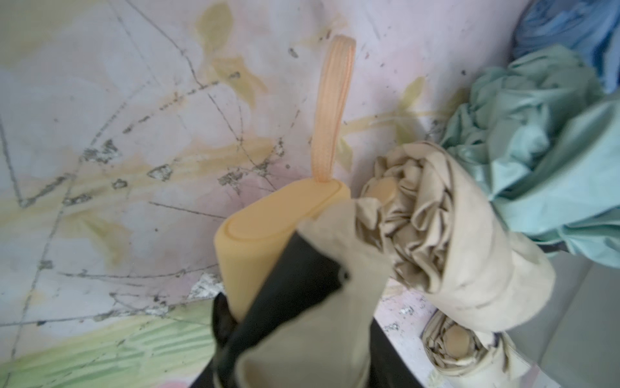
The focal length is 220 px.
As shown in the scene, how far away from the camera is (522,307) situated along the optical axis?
0.134 meters

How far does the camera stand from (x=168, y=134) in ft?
0.305

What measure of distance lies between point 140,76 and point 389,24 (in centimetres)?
12.8

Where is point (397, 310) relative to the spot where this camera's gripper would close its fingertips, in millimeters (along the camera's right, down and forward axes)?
(78, 46, 89)

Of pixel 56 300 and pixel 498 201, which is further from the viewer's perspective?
pixel 498 201

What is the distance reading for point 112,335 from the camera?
3.95 inches

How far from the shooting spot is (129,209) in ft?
0.305

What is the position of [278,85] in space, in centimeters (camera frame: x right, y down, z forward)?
(-1.3, -4.8, 10.7)

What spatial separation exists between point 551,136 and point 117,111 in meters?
0.199

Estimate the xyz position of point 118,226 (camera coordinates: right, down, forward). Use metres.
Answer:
(-0.080, 0.015, 0.093)

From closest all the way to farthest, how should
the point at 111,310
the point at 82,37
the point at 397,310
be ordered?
the point at 82,37 → the point at 111,310 → the point at 397,310

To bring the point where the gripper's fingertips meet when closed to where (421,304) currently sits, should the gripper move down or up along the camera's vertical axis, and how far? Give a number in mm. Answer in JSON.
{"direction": "down", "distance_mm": 48}

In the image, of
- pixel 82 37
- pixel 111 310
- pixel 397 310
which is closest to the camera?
pixel 82 37

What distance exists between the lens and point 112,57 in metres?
0.081

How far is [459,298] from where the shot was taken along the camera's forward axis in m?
0.121

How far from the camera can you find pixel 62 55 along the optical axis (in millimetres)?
76

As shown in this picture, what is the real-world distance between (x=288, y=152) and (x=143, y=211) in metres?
0.071

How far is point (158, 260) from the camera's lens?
0.102 meters

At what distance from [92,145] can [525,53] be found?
26.5cm

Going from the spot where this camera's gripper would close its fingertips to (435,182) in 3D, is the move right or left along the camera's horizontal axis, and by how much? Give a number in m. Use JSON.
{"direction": "right", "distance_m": 0.061}

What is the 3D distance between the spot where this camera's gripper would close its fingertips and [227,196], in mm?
62

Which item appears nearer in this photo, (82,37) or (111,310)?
(82,37)

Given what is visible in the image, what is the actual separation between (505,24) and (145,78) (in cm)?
24.2

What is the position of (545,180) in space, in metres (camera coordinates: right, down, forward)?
(0.114, -0.003, 0.103)

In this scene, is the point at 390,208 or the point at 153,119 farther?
the point at 390,208

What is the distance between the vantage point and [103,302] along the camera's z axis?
0.096 m

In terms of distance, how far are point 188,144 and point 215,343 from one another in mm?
74
